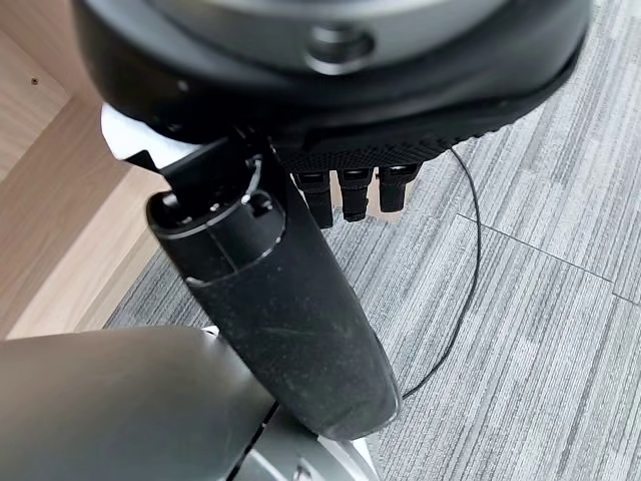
Query: What's the length of the vector from pixel (127, 285) to pixel (517, 451), in millimetres? No need to be exact. Format: JSON
Result: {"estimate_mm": 788}
Query: Which is closer: pixel (466, 336), pixel (383, 396)? Format: JSON
Result: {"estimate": "pixel (383, 396)"}
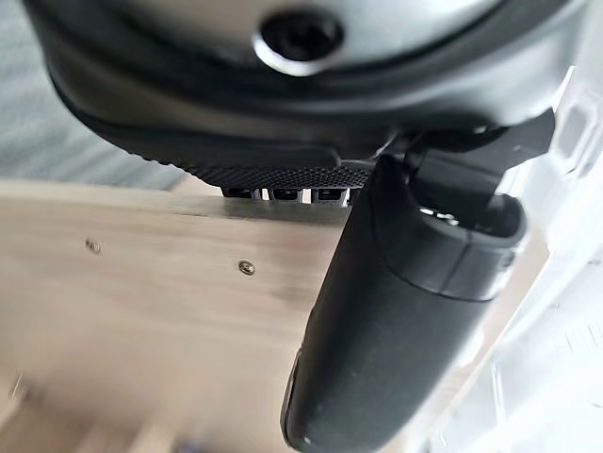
Query: What's the length of the vector from pixel (195, 293) to pixel (246, 277), in millimetres? No need to be exact. Format: JSON
Result: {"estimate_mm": 36}
Query: Which is closer: pixel (229, 248), pixel (195, 293)? Format: JSON
Result: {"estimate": "pixel (229, 248)"}
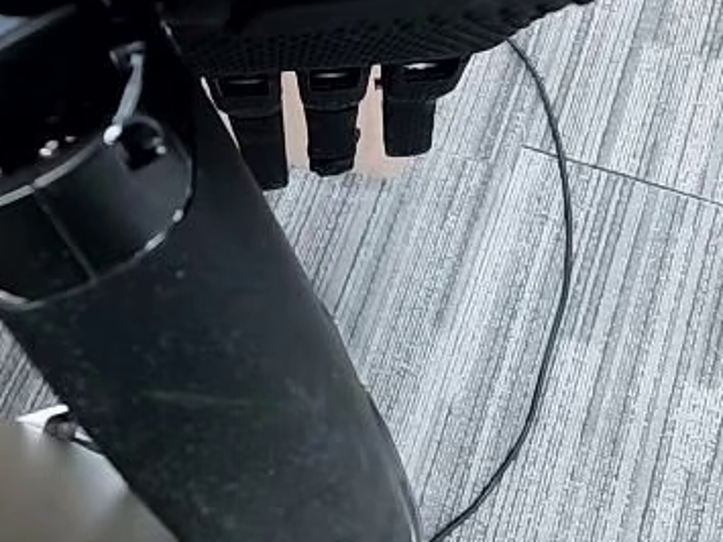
Query: What's the length of the vector from pixel (491, 35) to pixel (552, 247), in millimetres? No need to be exact. Format: JSON
Result: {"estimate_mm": 618}
